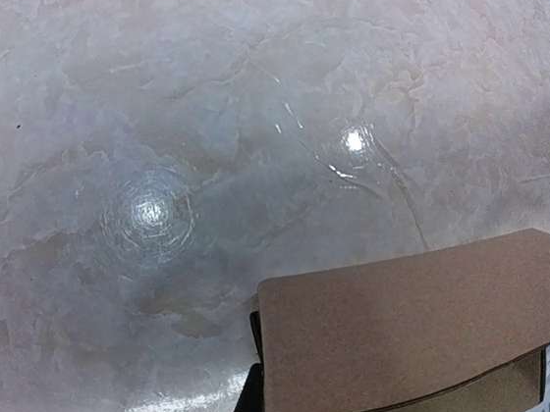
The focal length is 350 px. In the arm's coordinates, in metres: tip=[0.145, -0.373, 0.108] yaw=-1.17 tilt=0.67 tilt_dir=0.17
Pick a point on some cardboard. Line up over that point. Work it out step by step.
Cardboard: pixel (503, 291)
Where the gripper would land: (239, 325)
Error right in the picture ~ 0.104 m
Error up in the picture ~ 0.016 m
Picture right, in the arm's axes = (cos(yaw), sin(yaw)) = (cos(-1.17), sin(-1.17)) = (0.390, -0.921)
Picture up, in the arm's axes = (-sin(yaw), cos(yaw)) = (0.921, 0.390)
Move = error right * picture right + error up * picture up = 0.104 * (0.390, -0.921) + 0.016 * (0.921, 0.390) = (0.055, -0.090) m
Target = tip + move = (0.145, -0.373) + (0.055, -0.090) = (0.200, -0.463) m
Distance to move = sqrt(0.055**2 + (-0.090)**2) = 0.105 m
Lined up already (within 0.02 m)? 0.105 >= 0.02, so no
